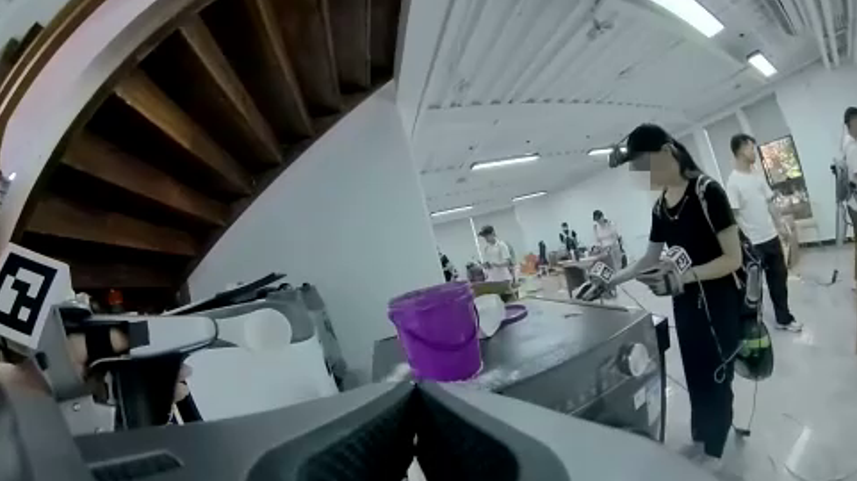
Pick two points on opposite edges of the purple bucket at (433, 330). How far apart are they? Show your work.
True size ≈ 14.0 cm
Opposite edges: (401, 344), (477, 326)
Apparent size = √((477 - 401)² + (344 - 326)²) = 78 px
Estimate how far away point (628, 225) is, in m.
4.216
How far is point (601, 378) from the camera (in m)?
0.410
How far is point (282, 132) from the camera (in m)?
1.535
